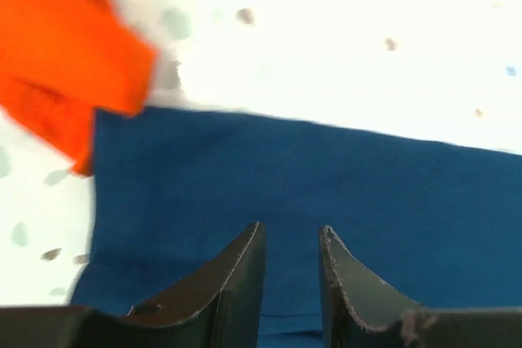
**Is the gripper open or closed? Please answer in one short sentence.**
The gripper is open, with a gap between its two fingertips.

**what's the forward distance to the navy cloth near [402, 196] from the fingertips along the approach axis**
around 5.0 cm

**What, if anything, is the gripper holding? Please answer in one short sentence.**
The gripper does not appear to be holding anything.

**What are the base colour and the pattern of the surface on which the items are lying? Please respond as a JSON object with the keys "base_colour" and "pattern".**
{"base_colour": "white", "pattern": "speckled"}

